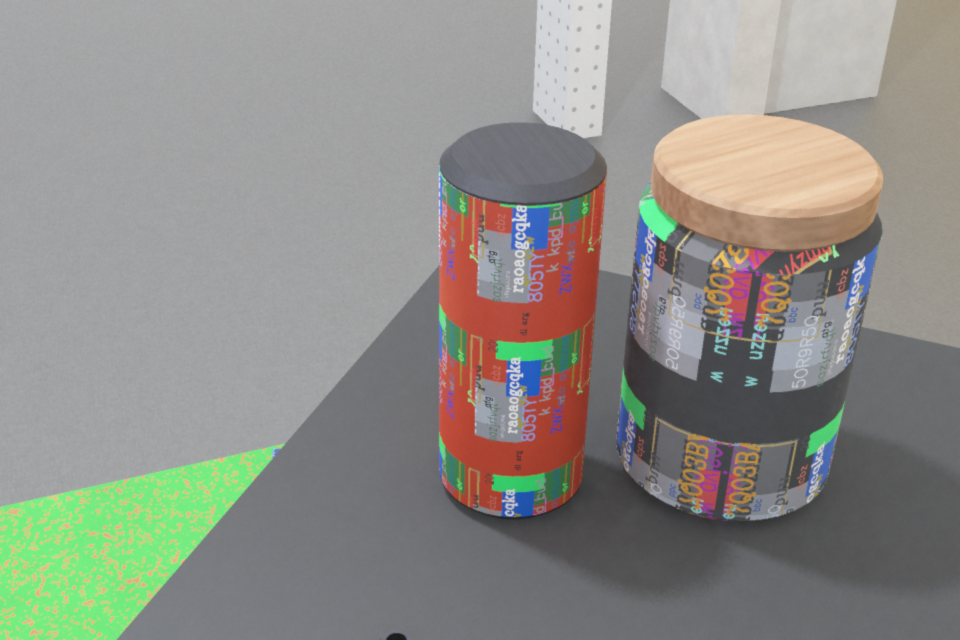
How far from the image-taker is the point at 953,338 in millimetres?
2263

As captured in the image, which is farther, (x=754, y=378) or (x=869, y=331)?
(x=869, y=331)

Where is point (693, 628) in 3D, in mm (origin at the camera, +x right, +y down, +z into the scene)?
(69, 100, 403)

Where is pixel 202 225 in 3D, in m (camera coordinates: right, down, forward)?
(-0.575, -0.196, 2.569)

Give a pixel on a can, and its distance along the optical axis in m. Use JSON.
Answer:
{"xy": [517, 314], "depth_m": 0.392}

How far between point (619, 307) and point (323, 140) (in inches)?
95.76

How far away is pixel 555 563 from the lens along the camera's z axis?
0.427 meters

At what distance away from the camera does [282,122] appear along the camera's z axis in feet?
9.849

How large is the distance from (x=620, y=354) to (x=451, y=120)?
2.549m

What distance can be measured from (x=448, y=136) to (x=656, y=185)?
2581mm

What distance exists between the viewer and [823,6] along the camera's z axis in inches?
117.37

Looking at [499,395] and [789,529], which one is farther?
[789,529]

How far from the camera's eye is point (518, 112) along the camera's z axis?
307.5 centimetres

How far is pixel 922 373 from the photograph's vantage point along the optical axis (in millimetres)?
525

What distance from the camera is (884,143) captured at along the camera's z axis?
296.0cm

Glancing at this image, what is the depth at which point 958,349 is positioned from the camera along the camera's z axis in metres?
0.540

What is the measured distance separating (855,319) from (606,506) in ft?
0.367

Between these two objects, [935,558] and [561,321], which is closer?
[561,321]
